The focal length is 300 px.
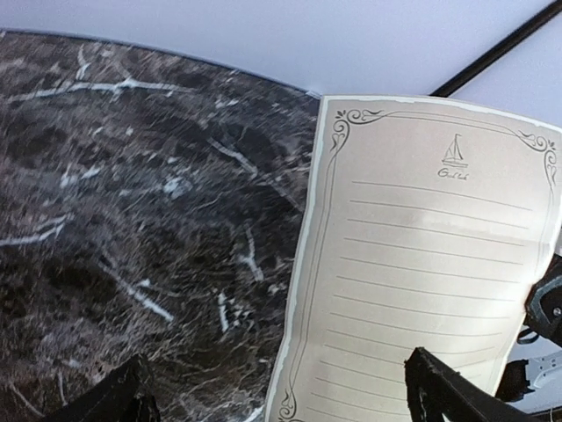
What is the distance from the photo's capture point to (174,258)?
0.282 meters

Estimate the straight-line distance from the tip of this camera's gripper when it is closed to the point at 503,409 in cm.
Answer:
7.0

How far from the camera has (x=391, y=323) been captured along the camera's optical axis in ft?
0.525

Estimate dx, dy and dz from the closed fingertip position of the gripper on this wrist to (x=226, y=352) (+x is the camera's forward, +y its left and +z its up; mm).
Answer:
(176, 47, -82)

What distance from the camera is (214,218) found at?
0.331 metres

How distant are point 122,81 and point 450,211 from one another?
38.7 centimetres

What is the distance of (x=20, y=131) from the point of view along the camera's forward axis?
227 millimetres

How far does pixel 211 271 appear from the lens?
30.0 cm

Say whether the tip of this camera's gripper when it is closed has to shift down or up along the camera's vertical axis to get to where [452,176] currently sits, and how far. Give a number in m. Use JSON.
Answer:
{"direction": "up", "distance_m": 0.075}

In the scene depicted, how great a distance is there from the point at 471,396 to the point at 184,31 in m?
0.525

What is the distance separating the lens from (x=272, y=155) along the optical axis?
440mm

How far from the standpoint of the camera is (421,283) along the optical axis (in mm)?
159

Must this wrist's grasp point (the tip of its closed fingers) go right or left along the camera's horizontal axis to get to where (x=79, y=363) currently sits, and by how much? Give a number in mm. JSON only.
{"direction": "left", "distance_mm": 158}

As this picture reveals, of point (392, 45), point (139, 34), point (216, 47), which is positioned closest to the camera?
point (139, 34)

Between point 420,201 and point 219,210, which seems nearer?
point 420,201

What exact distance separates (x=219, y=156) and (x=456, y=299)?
1.023 feet

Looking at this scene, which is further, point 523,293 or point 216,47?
point 216,47

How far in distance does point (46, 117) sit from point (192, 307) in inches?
10.09

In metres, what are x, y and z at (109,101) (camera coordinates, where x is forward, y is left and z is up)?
(0.310, 0.197, 0.133)

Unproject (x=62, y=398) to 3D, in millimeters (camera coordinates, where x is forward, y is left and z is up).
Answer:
(164, 165, -145)

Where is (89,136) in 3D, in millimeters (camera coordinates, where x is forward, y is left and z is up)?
(276, 198, 81)

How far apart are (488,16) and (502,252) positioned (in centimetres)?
73.9

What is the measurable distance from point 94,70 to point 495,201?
1.430 feet

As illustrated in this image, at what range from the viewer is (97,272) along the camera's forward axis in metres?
0.230

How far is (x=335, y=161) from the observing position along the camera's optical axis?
0.600 feet

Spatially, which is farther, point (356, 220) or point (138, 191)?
point (138, 191)

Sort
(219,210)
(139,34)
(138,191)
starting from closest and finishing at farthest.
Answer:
(138,191), (219,210), (139,34)
